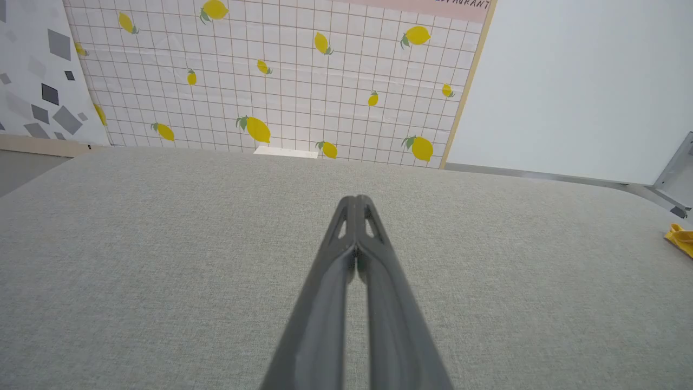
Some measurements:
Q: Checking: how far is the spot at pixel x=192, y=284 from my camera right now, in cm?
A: 21.5cm
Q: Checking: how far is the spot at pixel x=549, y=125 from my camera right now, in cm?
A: 107.1cm
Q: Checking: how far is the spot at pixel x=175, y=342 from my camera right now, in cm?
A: 17.8cm
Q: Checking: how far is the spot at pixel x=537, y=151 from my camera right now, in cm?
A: 113.4cm
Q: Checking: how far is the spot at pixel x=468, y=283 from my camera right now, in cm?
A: 24.3cm
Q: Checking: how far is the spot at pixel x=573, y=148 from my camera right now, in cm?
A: 112.0cm
